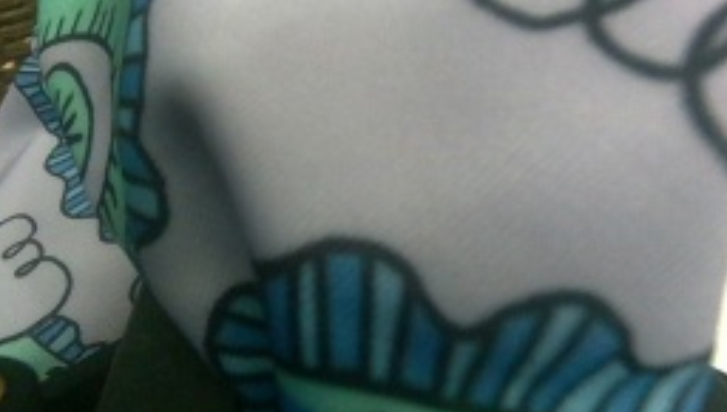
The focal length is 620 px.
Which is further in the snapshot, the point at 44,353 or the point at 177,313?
the point at 44,353

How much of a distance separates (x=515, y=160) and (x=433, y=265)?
0.011 metres

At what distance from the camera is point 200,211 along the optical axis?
0.211 ft

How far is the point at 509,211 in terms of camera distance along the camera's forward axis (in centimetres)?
5.3

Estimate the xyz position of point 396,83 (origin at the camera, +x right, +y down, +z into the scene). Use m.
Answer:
(0.003, -0.011, 0.055)

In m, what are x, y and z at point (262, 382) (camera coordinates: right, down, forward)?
(-0.011, 0.019, 0.069)

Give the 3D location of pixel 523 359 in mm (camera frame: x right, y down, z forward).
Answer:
(13, 13, 55)

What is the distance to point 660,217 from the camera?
0.052 metres

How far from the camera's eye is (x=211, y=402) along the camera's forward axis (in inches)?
2.76

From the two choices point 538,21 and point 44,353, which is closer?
point 538,21

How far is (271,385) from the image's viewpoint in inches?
2.68

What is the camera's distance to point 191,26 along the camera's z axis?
0.059m

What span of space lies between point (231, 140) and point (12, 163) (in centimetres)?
9.9

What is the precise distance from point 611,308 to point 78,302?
96 mm

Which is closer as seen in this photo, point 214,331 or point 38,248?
point 214,331

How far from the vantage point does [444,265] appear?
5.4 centimetres

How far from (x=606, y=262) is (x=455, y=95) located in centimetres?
1.8

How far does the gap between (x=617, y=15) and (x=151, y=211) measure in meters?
0.051

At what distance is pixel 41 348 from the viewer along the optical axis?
0.368ft

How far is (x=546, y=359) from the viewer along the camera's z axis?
0.055 meters
